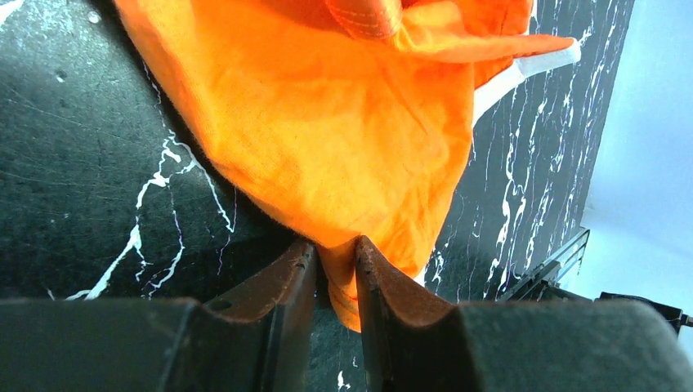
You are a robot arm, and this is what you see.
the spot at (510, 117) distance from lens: 290 millimeters
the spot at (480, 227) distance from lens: 297 millimeters
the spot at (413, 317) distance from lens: 65 millimeters
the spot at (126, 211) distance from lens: 103 millimeters
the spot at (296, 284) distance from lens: 92 millimeters
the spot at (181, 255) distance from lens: 118 millimeters
